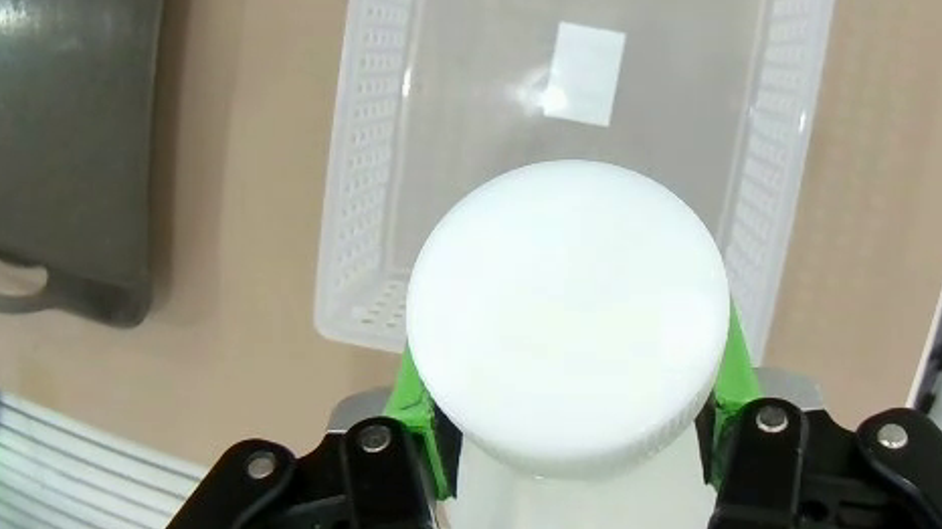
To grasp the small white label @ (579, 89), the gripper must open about 3.5 centimetres.
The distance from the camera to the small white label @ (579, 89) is 38.9 centimetres.
